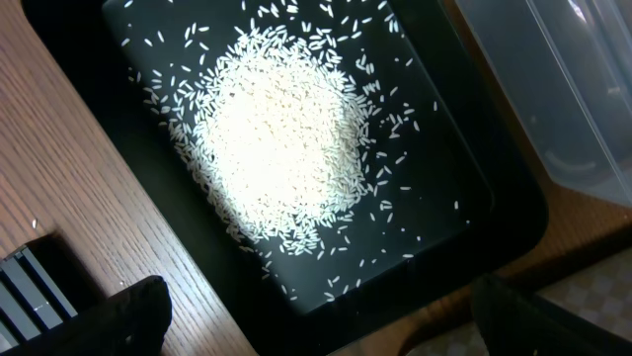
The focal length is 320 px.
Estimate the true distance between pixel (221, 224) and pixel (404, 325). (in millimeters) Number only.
147
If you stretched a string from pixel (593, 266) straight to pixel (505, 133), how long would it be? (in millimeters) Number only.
125
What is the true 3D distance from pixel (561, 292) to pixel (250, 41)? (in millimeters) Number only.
264
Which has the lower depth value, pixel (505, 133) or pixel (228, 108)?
pixel (505, 133)
